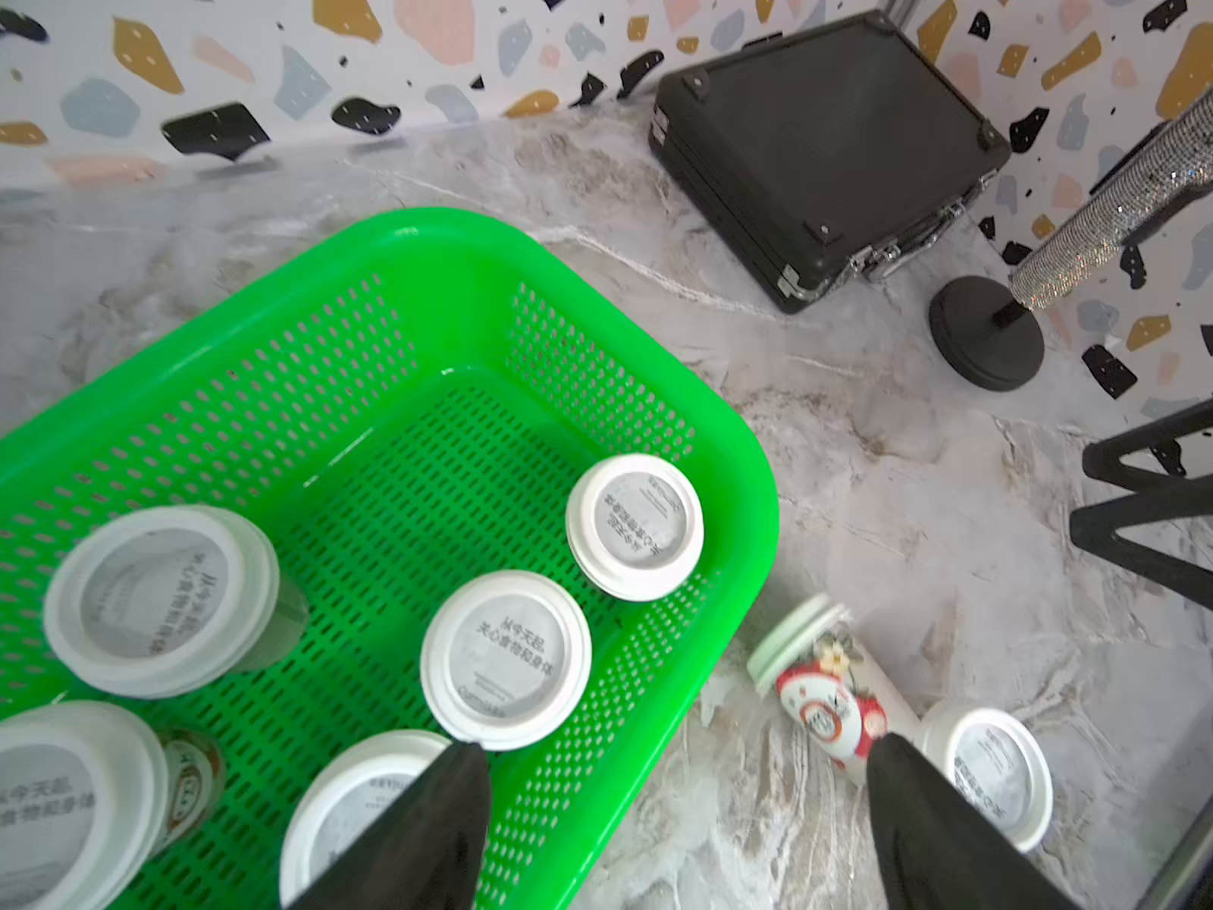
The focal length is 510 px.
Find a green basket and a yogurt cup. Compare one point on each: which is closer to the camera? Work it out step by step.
Green basket: pixel (390, 403), depth ≈ 31.8 cm
Yogurt cup: pixel (172, 604), depth ≈ 20.6 cm
Comparison: 20.6 < 31.8
Closer to the camera: yogurt cup
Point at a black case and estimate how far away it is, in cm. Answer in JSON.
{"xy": [819, 140], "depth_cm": 42.5}
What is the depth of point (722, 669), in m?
0.323
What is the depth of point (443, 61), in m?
0.404
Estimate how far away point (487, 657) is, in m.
0.226
